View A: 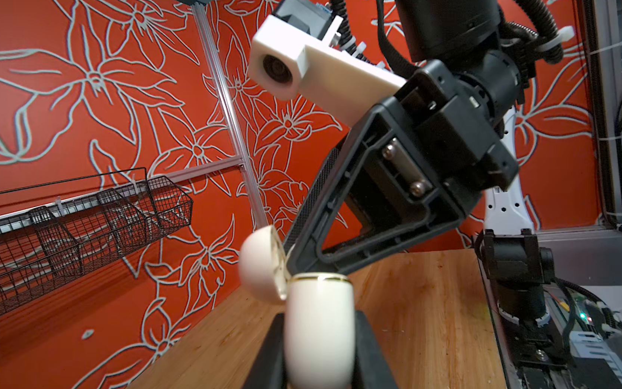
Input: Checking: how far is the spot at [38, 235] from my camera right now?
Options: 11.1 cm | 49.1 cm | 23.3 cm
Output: 49.1 cm
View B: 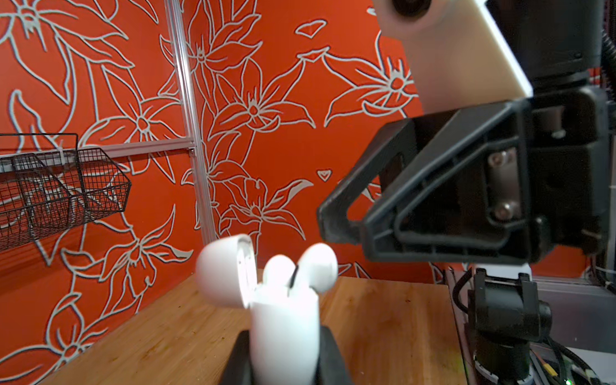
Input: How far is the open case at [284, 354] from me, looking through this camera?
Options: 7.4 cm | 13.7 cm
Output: 7.4 cm
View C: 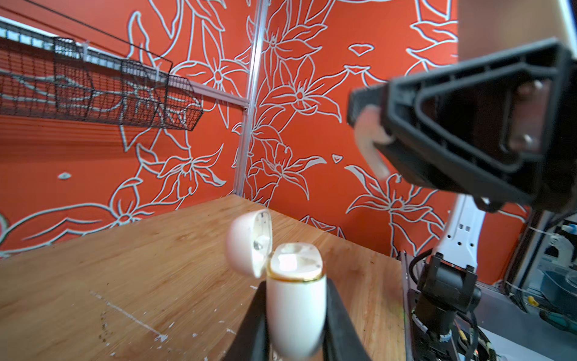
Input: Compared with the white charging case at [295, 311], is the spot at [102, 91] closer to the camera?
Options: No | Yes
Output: No
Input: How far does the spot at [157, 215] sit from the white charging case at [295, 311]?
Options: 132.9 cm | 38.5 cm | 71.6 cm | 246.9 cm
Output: 71.6 cm
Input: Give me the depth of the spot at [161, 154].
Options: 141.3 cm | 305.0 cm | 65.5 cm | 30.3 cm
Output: 65.5 cm
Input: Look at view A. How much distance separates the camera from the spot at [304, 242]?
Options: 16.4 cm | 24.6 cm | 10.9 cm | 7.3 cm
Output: 10.9 cm
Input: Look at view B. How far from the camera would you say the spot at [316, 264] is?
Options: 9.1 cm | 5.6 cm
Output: 9.1 cm
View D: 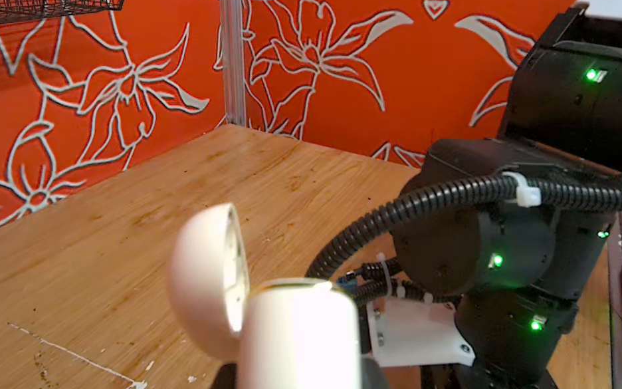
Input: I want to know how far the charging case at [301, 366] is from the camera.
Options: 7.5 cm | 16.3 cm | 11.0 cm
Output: 7.5 cm
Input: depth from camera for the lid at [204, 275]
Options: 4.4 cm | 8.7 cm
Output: 8.7 cm
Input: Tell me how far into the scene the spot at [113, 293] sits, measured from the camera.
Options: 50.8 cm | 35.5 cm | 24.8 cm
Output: 50.8 cm
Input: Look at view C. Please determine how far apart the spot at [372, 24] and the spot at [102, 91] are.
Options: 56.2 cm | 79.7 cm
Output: 79.7 cm
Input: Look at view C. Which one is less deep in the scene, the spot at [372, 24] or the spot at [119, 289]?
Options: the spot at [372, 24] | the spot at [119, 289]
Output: the spot at [119, 289]
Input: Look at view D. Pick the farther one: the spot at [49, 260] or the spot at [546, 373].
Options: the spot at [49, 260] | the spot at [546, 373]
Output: the spot at [49, 260]
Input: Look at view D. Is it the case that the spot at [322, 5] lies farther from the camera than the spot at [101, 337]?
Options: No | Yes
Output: Yes
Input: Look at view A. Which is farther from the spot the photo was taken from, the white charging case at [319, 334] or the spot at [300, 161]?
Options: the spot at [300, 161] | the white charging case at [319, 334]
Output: the spot at [300, 161]
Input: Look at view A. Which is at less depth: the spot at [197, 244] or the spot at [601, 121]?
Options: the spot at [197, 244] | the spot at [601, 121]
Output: the spot at [601, 121]
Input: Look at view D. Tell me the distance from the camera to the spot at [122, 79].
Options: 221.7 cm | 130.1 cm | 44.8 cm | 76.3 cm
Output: 76.3 cm
